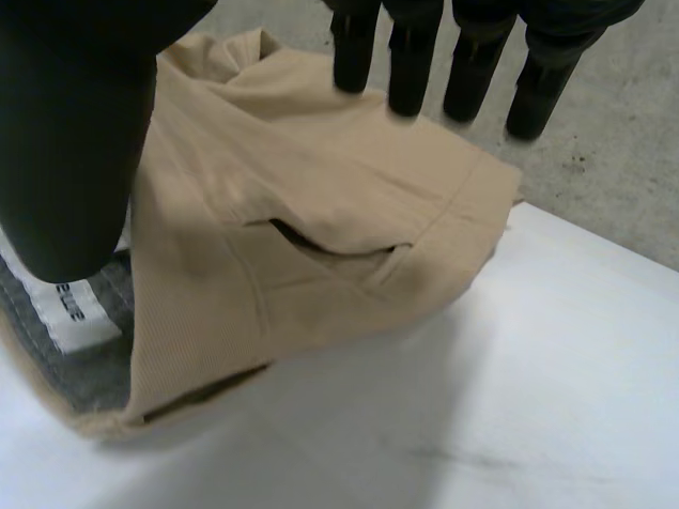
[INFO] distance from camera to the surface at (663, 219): 511 mm.
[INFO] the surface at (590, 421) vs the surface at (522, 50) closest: The surface at (590, 421).
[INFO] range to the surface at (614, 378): 210 mm.
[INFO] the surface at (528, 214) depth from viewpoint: 518 mm.
